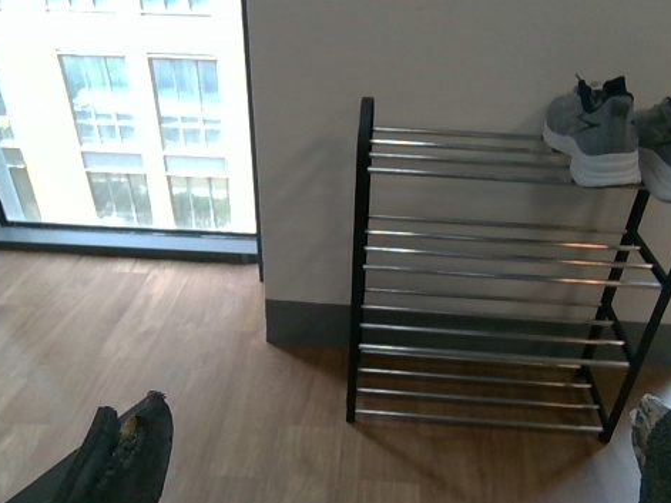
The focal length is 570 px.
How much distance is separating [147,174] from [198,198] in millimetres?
151

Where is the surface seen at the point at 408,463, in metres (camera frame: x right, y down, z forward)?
(0.119, 0.346, 0.904)

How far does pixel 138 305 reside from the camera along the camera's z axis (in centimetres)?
130.5

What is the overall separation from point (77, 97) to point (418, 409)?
116.5 cm

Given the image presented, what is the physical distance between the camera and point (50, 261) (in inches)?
58.54

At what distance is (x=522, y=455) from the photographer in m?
0.91

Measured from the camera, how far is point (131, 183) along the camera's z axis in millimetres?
1592

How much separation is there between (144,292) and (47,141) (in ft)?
1.79

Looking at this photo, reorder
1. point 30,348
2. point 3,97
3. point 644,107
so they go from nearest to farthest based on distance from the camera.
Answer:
point 644,107
point 30,348
point 3,97

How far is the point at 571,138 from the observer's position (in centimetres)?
75.2

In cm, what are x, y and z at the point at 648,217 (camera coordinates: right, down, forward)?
(54.2, -5.9, 97.5)

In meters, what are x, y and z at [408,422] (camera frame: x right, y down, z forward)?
(0.128, 0.302, 0.984)

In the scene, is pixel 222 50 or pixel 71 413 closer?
pixel 71 413

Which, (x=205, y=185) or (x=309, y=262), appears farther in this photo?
(x=205, y=185)

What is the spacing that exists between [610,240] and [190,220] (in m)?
1.09

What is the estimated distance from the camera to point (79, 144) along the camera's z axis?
1.55m

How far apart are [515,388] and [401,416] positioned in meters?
0.23

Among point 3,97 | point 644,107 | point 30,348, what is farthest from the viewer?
point 3,97

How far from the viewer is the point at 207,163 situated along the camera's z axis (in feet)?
5.05

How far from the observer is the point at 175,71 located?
4.711ft

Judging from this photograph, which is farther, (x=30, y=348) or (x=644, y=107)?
(x=30, y=348)

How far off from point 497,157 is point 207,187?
2.919 ft

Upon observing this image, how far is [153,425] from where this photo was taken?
8.9 centimetres
